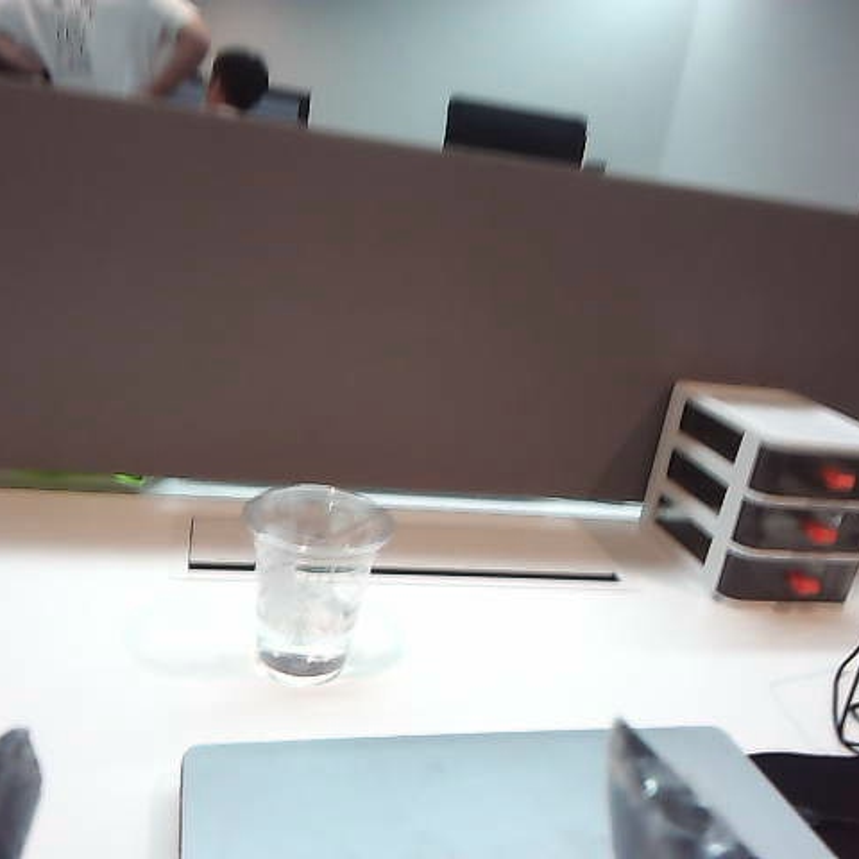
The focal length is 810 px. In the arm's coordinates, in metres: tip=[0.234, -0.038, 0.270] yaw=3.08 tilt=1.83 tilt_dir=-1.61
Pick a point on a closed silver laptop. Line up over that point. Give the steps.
Closed silver laptop: at (475, 795)
Going straight down, the gripper lands: below the image
Gap right in the image: about 0.073 m
Gap up in the image: about 0.275 m
Image right, in the arm's axes = (cos(yaw), sin(yaw)) = (cos(3.08), sin(3.08)) = (-0.998, 0.062)
Image up, in the arm's axes = (-sin(yaw), cos(yaw)) = (-0.062, -0.998)
Move = gap right * image right + gap up * image up = 0.073 * (-0.998, 0.062) + 0.275 * (-0.062, -0.998) = (-0.090, -0.270) m
New position = tip + move = (0.234, -0.038) + (-0.090, -0.270) = (0.144, -0.308) m
Length of the move = sqrt((-0.090)^2 + (-0.270)^2) = 0.285 m
Lined up already (within 0.02 m)? 0.285 >= 0.02, so no
